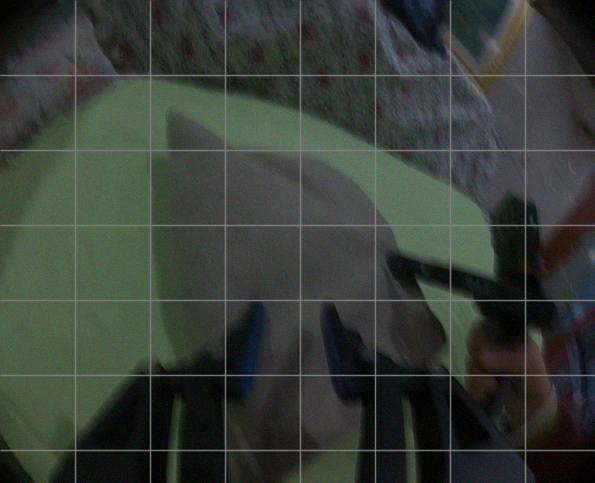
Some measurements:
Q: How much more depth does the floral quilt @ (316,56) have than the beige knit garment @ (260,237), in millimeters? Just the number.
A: 184
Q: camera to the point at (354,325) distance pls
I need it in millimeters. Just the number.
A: 158
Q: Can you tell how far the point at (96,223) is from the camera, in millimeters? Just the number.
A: 154
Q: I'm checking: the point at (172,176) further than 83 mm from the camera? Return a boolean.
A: true
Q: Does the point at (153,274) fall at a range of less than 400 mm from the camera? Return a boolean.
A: true
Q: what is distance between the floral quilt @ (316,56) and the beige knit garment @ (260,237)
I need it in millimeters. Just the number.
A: 422
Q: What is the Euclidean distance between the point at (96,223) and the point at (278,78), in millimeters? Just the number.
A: 411
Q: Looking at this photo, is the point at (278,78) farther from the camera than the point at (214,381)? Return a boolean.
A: true
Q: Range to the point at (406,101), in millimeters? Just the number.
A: 429
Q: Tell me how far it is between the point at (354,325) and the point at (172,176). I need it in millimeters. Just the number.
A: 186
